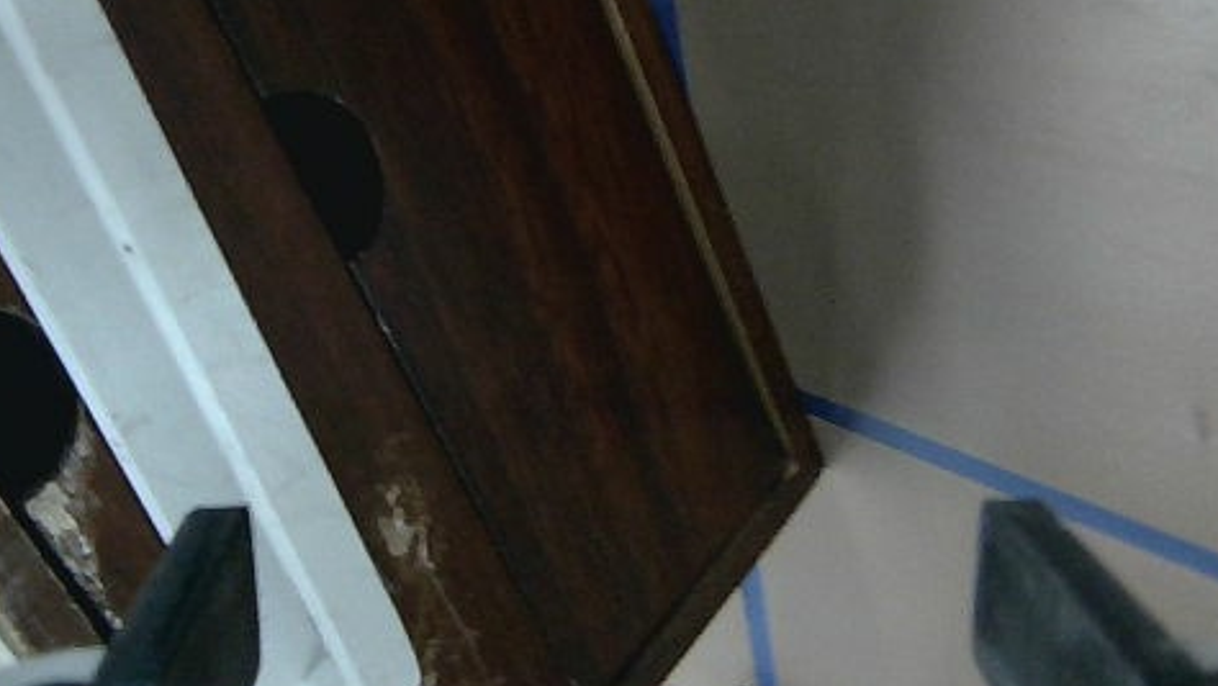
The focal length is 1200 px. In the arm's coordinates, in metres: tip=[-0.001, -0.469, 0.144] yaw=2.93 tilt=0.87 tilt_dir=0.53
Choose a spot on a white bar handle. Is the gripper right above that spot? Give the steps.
White bar handle: pixel (96, 250)
Going straight down, the gripper lands at: (1082, 23)
Offset right in the picture ≈ -0.094 m
Offset up in the picture ≈ 0.002 m
Picture right, in the arm's axes = (cos(yaw), sin(yaw)) = (cos(2.93), sin(2.93)) = (-0.978, 0.210)
Picture up, in the arm's axes = (-sin(yaw), cos(yaw)) = (-0.210, -0.978)
Move = offset right · picture right + offset up · picture up = -0.094 · (-0.978, 0.210) + 0.002 · (-0.210, -0.978) = (0.092, -0.022) m
Target = tip + move = (-0.001, -0.469) + (0.092, -0.022) = (0.091, -0.491) m
Length of the move = √(0.092² + (-0.022)²) = 0.095 m
Lined up (within 0.02 m)? 0.095 ≥ 0.02, so no
